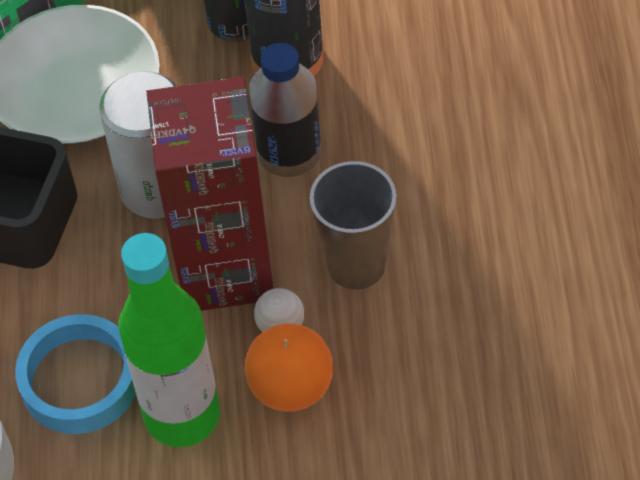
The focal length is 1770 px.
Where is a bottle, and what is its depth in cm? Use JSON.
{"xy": [166, 348], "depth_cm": 124.5}
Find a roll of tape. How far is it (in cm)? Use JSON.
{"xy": [58, 337], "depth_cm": 141.1}
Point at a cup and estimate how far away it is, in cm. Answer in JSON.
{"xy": [354, 208], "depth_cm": 142.4}
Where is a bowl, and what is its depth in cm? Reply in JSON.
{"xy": [68, 69], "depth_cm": 157.1}
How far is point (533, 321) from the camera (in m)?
1.413
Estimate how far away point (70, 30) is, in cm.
158.0
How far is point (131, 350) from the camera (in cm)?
125.5
